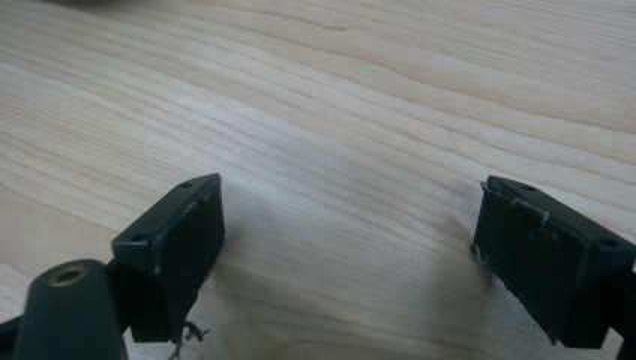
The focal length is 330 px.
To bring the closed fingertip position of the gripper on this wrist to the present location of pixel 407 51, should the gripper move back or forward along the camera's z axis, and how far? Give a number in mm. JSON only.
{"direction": "forward", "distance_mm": 28}

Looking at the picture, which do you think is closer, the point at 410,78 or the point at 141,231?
the point at 141,231

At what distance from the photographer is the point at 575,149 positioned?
0.117 m

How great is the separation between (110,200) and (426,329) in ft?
0.351

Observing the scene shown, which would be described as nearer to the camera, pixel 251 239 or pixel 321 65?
pixel 251 239

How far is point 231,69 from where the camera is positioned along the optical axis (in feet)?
0.445

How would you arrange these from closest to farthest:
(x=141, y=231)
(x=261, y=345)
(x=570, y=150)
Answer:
(x=141, y=231)
(x=261, y=345)
(x=570, y=150)

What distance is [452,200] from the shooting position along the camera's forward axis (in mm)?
108

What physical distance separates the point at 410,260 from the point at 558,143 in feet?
0.242

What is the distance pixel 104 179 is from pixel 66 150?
0.069 feet

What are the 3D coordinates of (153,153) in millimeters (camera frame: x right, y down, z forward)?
(-59, -9, 117)

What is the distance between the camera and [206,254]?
3.12 inches

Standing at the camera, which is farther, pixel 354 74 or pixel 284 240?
pixel 354 74

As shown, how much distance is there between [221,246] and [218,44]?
0.093m

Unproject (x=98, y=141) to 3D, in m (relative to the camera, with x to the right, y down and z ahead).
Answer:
(-0.081, -0.014, 0.119)

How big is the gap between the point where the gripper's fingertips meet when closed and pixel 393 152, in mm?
25

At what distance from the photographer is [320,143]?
0.119 m

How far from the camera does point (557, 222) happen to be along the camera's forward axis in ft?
0.208

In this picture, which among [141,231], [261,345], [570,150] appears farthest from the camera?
[570,150]

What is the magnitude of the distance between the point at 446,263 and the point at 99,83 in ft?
0.485

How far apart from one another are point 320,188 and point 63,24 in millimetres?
145

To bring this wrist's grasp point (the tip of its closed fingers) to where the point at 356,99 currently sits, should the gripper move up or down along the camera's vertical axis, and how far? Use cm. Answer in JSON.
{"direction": "up", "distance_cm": 3.8}

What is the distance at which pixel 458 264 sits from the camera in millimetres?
98

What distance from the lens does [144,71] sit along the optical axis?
5.34 inches

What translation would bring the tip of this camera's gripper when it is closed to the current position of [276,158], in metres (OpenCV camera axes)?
(-0.023, -0.014, 0.003)

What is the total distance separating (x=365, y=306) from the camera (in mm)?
93

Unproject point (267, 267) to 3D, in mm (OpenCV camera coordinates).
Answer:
(-15, 26, 98)
